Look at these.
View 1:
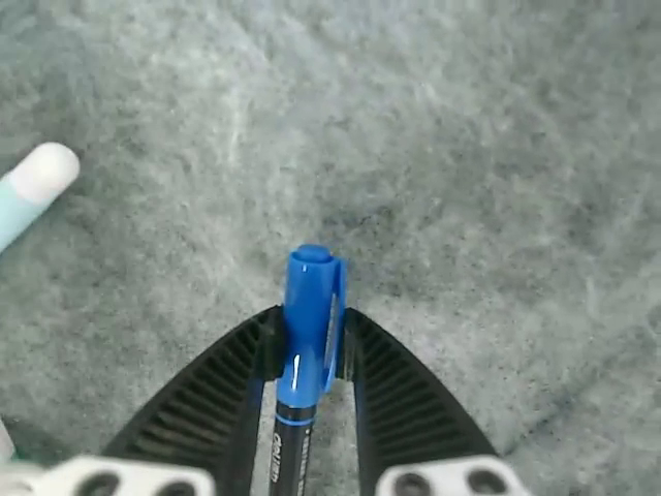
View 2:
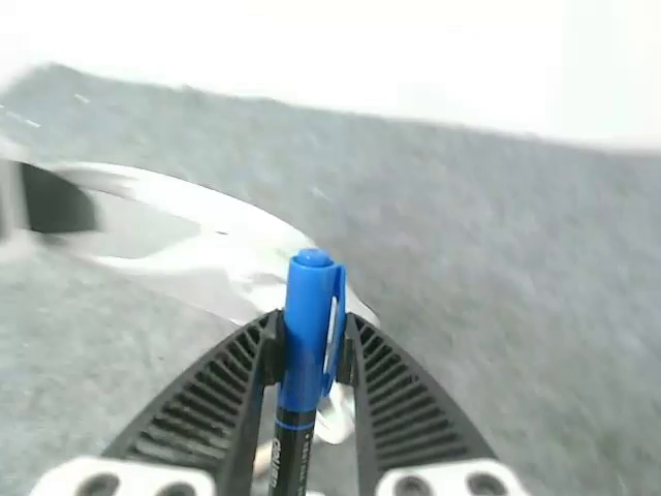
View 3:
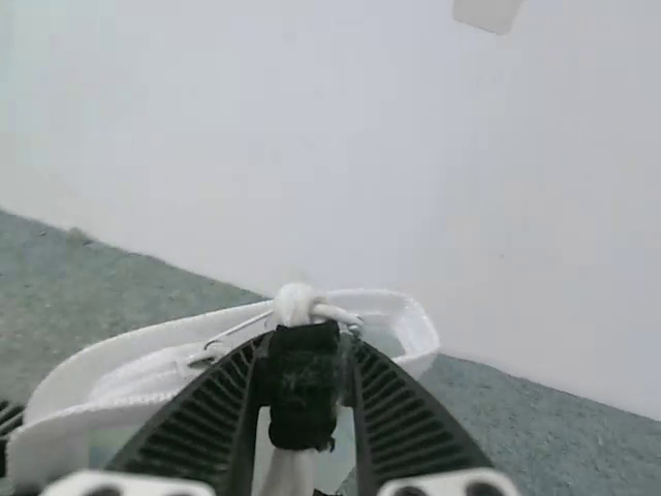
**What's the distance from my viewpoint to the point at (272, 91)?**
481 mm

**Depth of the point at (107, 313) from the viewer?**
474 mm

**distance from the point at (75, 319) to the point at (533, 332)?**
454 mm

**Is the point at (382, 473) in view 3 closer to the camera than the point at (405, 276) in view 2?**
Yes

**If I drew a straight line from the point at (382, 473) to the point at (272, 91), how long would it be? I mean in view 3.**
455 mm

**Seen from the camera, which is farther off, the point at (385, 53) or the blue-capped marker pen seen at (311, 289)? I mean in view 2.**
The point at (385, 53)

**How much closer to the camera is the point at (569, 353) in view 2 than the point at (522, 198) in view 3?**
82 mm

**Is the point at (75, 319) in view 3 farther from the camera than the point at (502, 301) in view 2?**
Yes

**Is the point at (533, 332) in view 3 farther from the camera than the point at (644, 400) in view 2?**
Yes

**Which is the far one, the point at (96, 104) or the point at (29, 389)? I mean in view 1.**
The point at (29, 389)

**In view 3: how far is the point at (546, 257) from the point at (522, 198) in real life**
62 mm

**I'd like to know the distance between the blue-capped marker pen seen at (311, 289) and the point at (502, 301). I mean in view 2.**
295 mm

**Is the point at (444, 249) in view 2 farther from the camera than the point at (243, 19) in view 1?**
Yes

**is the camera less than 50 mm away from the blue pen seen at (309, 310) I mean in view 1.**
No

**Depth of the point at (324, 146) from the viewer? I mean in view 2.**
536 mm

